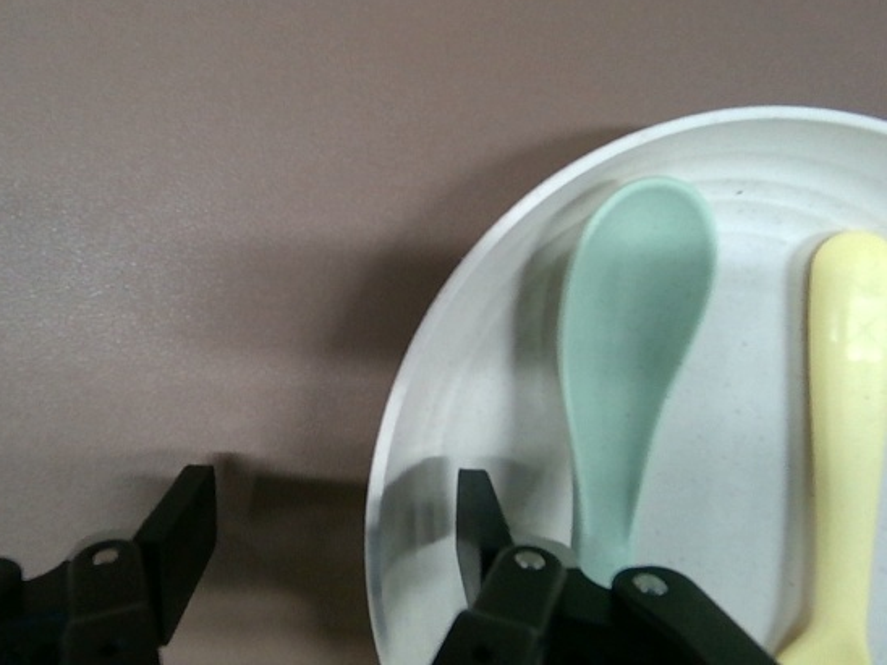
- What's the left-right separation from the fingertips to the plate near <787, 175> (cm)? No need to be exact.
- 12 centimetres to the right to line up with the plate near <787, 175>.
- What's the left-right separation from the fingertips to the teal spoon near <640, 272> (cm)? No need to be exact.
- 8 centimetres to the right to line up with the teal spoon near <640, 272>.
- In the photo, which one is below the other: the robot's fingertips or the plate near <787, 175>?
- The robot's fingertips appear below the plate near <787, 175> in the photo.
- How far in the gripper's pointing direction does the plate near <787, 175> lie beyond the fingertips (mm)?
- 8 millimetres along the approach axis.
